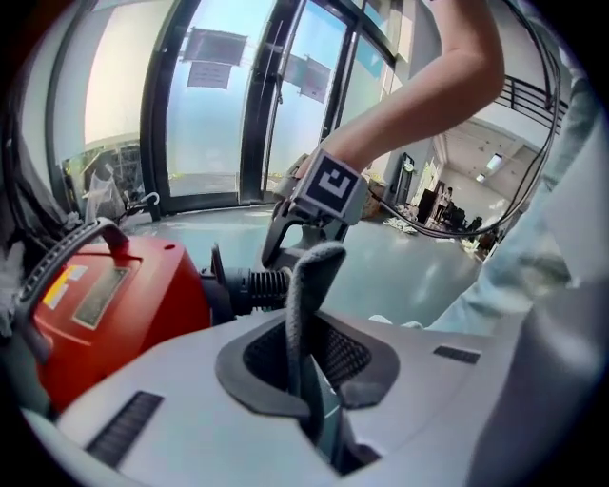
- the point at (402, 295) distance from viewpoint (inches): 29.1
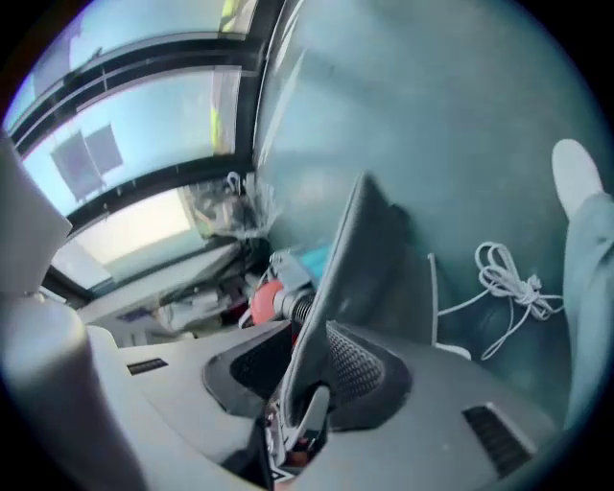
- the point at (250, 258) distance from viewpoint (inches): 52.2
